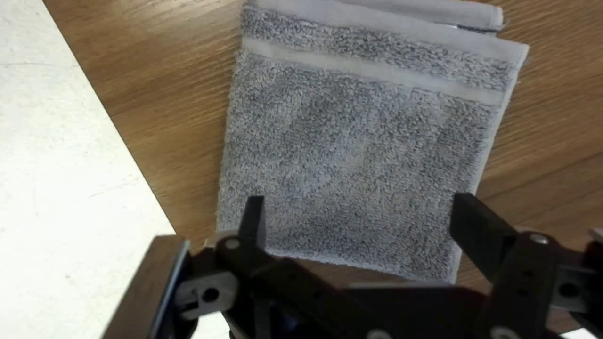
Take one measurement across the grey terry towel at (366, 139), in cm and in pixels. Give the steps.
Real size ≈ 16.5 cm
Edge pixels: (228, 112), (484, 163)
Apparent size = √((484 - 228)² + (163 - 112)²) = 261 px
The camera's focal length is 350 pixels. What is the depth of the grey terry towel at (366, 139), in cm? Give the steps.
Distance = focal length · real size / apparent size = 350 · 16.5 / 261 = 22.1 cm
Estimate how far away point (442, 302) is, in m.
0.09
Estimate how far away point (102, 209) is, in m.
1.01
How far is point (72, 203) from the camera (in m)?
1.00
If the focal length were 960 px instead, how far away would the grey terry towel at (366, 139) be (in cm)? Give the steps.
Distance = focal length · real size / apparent size = 960 · 16.5 / 261 = 60.7 cm
